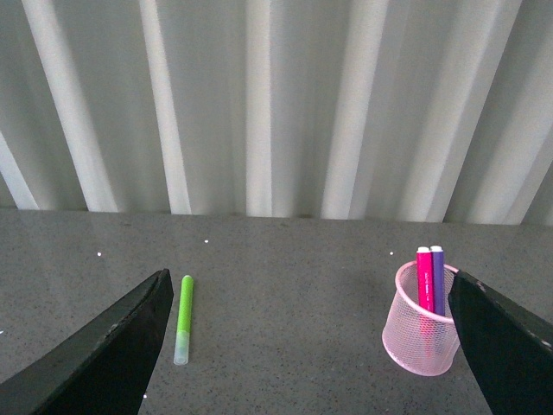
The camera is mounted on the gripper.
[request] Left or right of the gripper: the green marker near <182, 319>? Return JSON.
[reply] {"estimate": "left"}
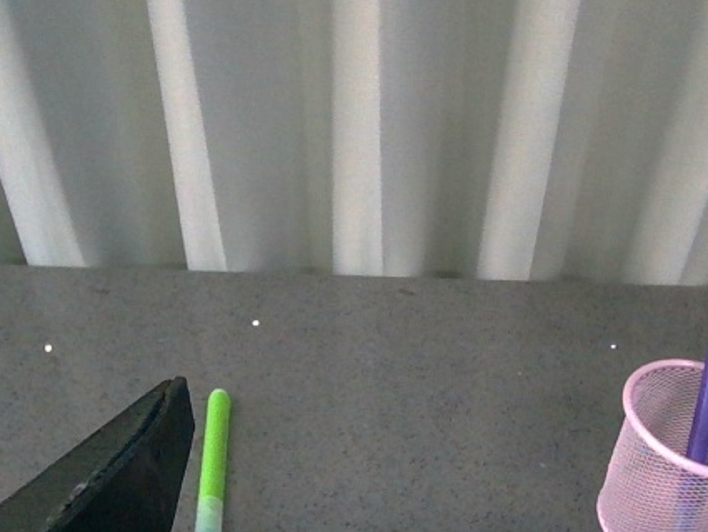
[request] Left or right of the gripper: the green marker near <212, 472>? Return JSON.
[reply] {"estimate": "left"}
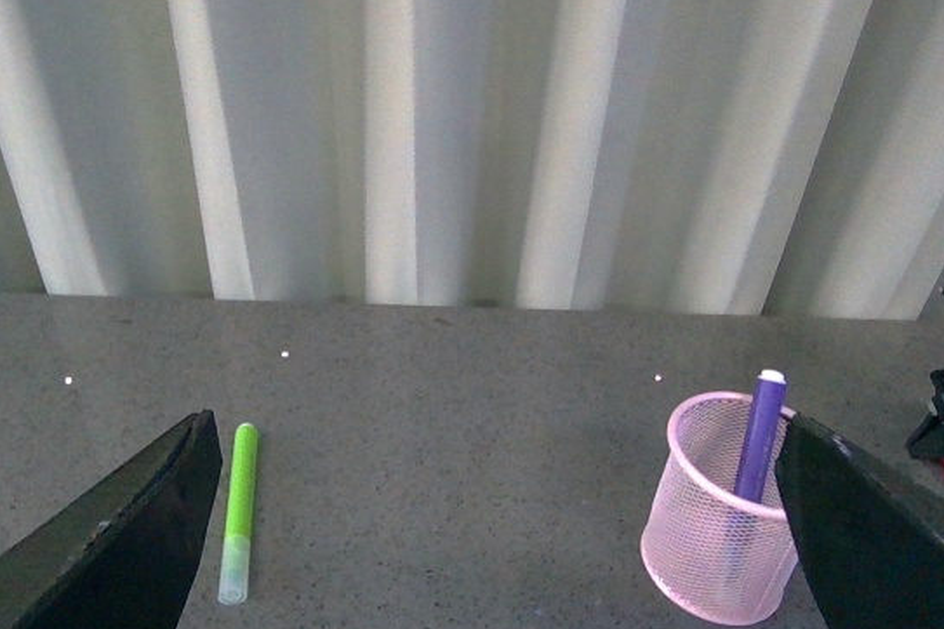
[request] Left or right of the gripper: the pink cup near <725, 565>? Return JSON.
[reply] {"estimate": "right"}
